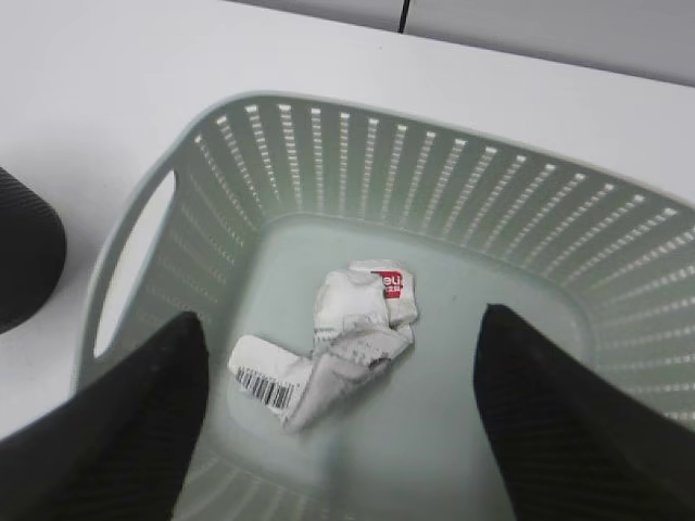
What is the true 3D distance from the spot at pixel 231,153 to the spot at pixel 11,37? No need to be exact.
0.18 meters
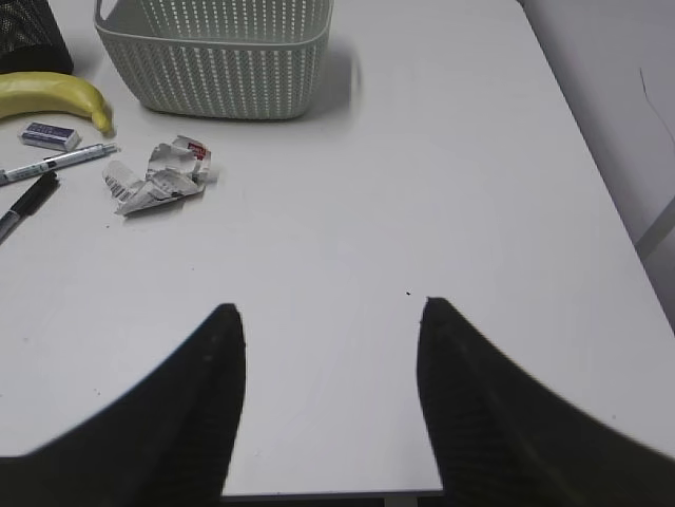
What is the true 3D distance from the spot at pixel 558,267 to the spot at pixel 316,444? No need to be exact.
0.23 meters
